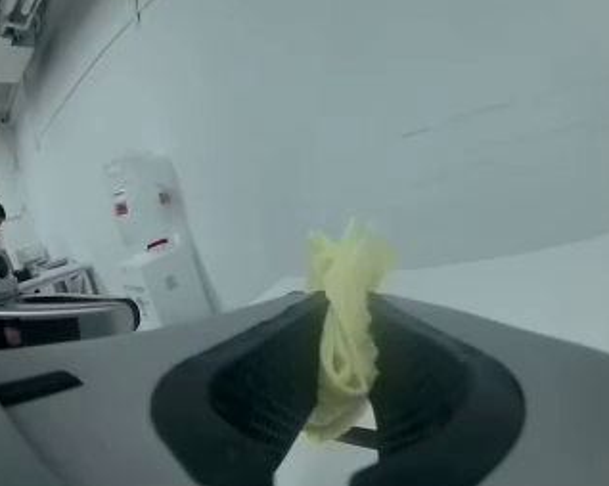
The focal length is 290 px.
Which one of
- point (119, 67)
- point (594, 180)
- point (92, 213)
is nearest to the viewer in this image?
point (594, 180)

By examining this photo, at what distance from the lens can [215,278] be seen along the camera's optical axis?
145.5 centimetres

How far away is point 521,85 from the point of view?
0.54 meters

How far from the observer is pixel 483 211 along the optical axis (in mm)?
728

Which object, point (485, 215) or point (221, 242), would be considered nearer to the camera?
point (485, 215)

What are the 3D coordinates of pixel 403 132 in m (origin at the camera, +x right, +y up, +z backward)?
(0.285, 0.311, -0.762)

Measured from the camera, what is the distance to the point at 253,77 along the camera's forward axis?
954 millimetres

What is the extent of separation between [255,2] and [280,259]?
1.00m

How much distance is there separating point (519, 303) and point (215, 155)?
115.9 centimetres

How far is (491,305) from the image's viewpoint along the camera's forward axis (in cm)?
42.0

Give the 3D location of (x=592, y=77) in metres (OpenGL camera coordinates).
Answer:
(0.738, 0.368, -0.433)

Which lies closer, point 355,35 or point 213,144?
point 355,35

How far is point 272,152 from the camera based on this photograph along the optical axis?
102.1 cm

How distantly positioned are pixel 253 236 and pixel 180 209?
0.48 m

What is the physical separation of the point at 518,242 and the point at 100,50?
2.52 m

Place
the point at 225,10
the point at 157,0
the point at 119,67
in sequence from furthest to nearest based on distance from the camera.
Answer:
1. the point at 119,67
2. the point at 157,0
3. the point at 225,10

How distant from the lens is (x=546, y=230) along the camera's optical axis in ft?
2.15

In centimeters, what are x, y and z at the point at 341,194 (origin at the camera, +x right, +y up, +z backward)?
(12.0, 15.6, -93.8)

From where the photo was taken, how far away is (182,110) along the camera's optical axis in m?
1.21

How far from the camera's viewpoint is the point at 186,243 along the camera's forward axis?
1.46 metres

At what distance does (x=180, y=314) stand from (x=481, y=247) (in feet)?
4.24

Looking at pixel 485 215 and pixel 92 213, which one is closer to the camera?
pixel 485 215

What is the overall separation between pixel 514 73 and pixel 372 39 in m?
0.43
